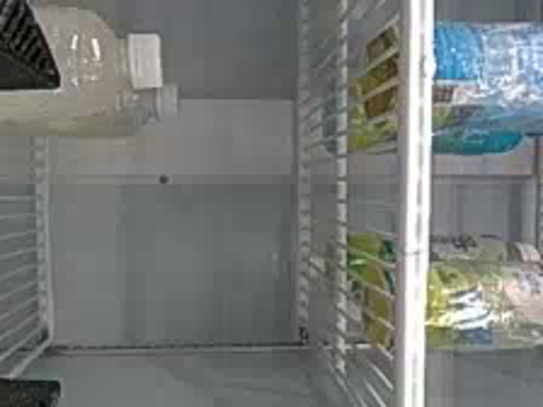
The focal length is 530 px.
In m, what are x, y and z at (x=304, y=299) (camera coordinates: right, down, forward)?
(0.036, 0.107, 0.584)

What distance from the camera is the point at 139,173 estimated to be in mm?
577

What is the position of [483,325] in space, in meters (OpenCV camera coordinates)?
(0.127, 0.074, 0.317)

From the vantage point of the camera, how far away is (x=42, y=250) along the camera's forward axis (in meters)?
0.554

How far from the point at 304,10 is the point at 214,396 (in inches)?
15.64

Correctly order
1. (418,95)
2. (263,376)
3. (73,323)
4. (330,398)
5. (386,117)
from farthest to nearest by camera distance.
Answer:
(73,323)
(263,376)
(330,398)
(386,117)
(418,95)

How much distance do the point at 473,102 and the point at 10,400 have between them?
28.0 cm

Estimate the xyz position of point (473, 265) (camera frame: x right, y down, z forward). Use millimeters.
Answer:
(127, 39, 334)

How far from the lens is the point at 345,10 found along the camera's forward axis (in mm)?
401

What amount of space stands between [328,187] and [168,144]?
0.181 metres

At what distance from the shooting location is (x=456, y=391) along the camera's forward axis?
458 millimetres

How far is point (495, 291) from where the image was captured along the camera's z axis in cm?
31.9

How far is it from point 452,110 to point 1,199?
1.358 ft

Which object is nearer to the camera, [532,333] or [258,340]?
[532,333]

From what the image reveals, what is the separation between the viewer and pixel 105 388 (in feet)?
1.467

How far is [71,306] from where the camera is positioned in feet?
1.873

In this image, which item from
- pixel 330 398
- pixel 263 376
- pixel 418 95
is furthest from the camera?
pixel 263 376

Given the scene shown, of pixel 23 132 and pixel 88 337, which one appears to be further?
pixel 88 337

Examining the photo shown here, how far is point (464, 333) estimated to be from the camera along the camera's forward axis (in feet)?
1.038

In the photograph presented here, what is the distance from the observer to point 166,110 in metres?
0.431

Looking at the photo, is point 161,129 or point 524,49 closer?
point 524,49

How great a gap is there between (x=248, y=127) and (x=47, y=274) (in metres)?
0.272

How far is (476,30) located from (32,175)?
44.7 cm
